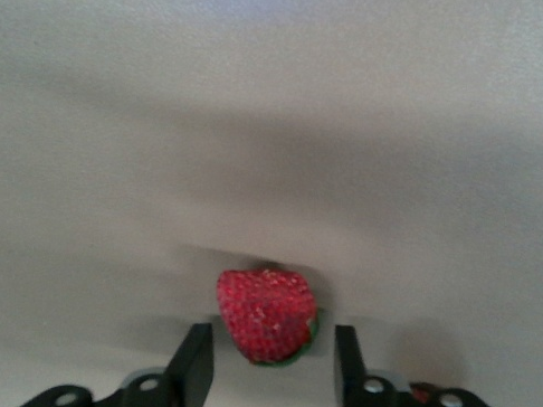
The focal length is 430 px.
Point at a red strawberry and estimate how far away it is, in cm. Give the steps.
Position in the image: (268, 308)
Edge pixels: (222, 316), (315, 316)
Size in the image = 315 - 222 = 93 px
Real size: about 3.1 cm
Depth = focal length * real size / size in the image = 430 * 3.1 / 93 = 14.3 cm
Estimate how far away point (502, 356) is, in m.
0.174
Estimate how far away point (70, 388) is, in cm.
11.3
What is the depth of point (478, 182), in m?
0.151
